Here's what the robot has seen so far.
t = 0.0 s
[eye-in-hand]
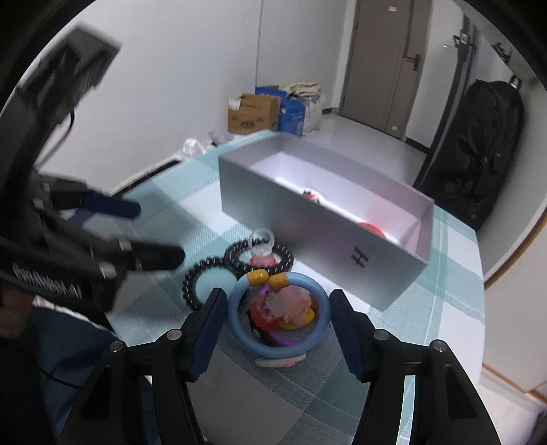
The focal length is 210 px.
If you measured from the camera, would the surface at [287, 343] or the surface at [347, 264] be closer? The surface at [287, 343].
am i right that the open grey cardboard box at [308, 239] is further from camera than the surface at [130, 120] No.
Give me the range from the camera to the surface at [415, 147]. 1.839 m.
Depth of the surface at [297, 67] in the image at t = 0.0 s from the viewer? 1.298 m.
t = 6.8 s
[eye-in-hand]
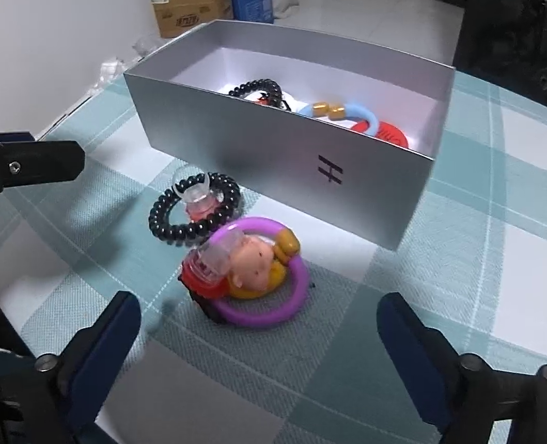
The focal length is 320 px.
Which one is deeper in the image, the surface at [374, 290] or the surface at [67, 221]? The surface at [67, 221].
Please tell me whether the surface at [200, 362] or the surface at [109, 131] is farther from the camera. The surface at [109, 131].
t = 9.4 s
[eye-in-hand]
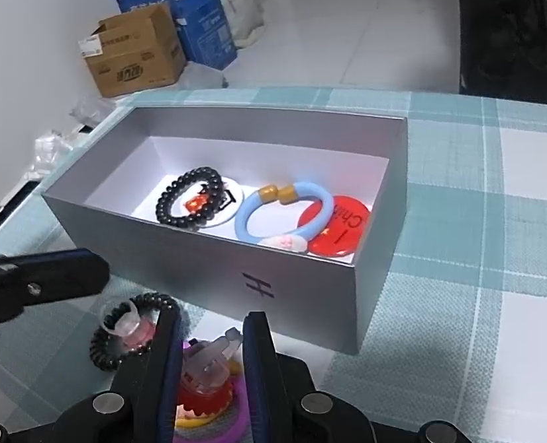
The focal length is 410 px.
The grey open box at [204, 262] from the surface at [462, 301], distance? 0.123 m.
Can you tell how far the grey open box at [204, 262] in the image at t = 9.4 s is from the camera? 0.169 m.
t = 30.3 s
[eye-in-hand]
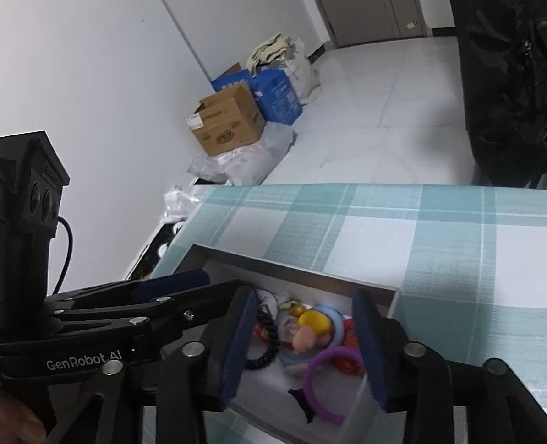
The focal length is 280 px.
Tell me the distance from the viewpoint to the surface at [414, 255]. 0.206 m.
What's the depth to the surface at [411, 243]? 0.215 m.
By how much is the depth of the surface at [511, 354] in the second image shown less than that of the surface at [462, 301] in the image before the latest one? 0.066 m.
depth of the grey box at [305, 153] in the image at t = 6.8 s 0.137 m.
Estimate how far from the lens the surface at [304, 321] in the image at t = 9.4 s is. 0.168 m.
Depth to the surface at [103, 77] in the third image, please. 1.111 m.
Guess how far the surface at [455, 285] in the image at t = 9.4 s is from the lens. 0.186 m.
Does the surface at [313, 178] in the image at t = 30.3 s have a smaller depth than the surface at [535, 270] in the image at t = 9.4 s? No.
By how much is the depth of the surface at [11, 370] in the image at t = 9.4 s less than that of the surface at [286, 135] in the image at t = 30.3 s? 0.999 m.
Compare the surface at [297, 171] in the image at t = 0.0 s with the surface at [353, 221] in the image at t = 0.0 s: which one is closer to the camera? The surface at [353, 221] in the image at t = 0.0 s.
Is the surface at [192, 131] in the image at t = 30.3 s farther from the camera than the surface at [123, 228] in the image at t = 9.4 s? Yes.
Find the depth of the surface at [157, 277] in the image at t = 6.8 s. 0.154 m.
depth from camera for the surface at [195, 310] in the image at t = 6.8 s 0.142 m.
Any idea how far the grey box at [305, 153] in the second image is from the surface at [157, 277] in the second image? 0.095 m.
